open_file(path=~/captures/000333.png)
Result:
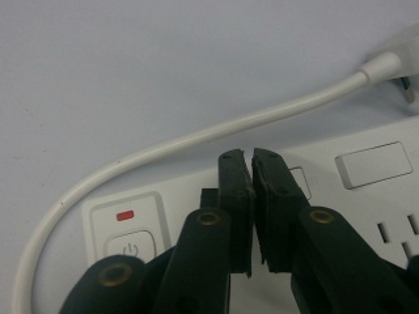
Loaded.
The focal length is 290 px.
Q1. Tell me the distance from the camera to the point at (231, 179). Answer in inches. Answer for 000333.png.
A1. 3.3 inches.

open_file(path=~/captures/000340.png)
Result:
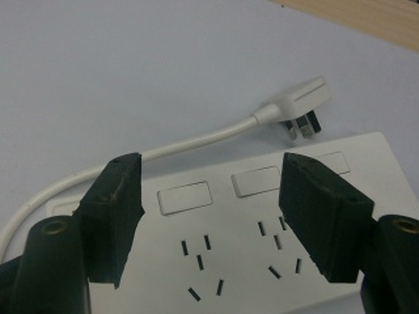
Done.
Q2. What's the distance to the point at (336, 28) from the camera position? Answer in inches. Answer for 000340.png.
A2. 10.1 inches.

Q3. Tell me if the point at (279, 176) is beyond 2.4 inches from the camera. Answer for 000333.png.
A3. Yes.

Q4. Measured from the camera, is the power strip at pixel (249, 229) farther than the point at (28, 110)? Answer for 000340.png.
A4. No.

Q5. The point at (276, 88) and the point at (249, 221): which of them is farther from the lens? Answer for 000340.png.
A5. The point at (276, 88).

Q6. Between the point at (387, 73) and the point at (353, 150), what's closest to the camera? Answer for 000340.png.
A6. The point at (353, 150).

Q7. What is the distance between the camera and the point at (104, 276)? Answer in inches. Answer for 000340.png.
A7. 2.7 inches.

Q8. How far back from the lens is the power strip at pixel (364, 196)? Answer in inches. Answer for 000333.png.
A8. 4.4 inches.

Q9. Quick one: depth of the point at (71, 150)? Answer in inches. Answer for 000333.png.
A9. 5.9 inches.

